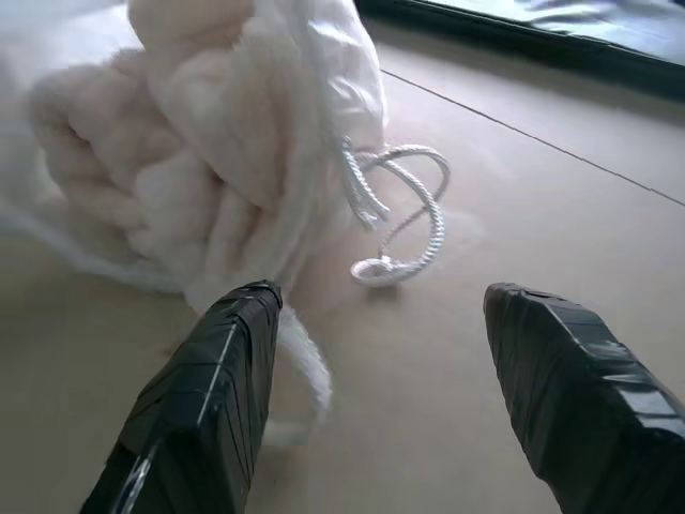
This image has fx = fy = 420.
viewer distance to the towel at pixel (x=162, y=160): 0.148m
viewer distance to the spot at pixel (x=216, y=156): 0.137m
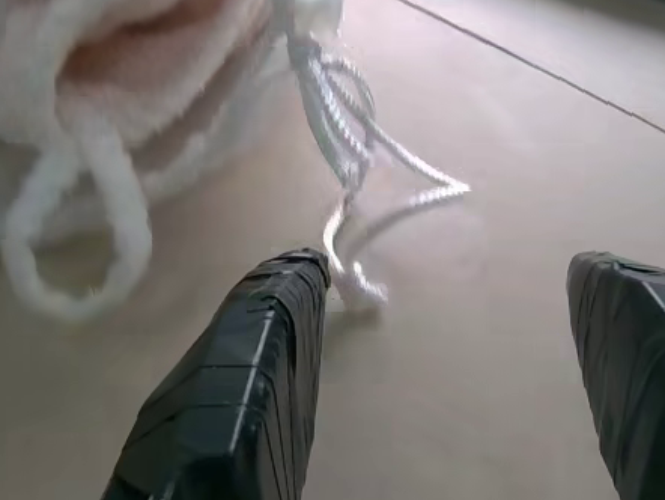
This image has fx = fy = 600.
viewer distance to the spot at pixel (x=414, y=348): 0.143m
viewer distance to the spot at pixel (x=584, y=48): 0.232m
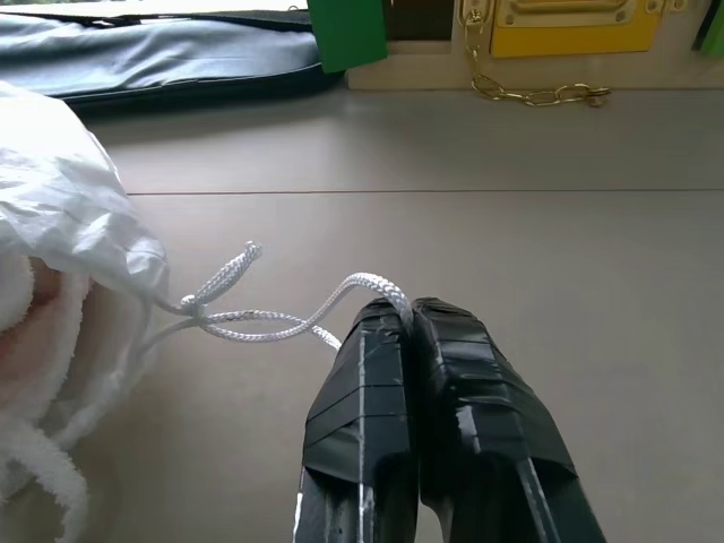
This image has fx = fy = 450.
viewer distance to the spot at pixel (x=319, y=417): 0.065m
viewer distance to the spot at pixel (x=192, y=196): 0.259m
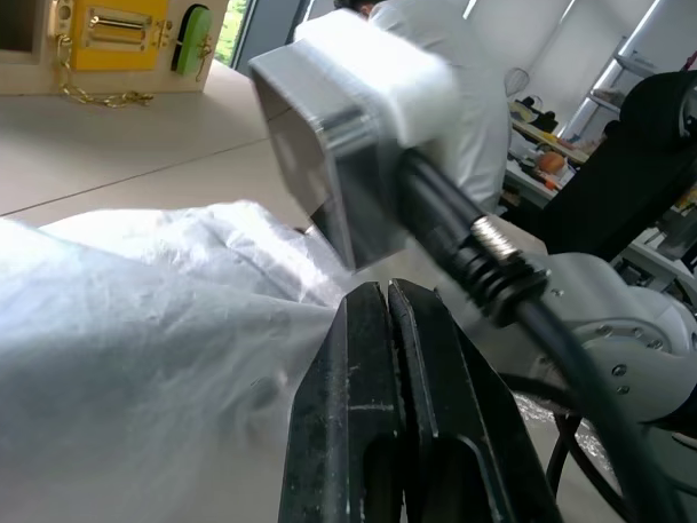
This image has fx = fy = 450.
viewer distance to the spot at pixel (x=355, y=174): 0.098m
viewer distance to the spot at pixel (x=314, y=77): 0.103m
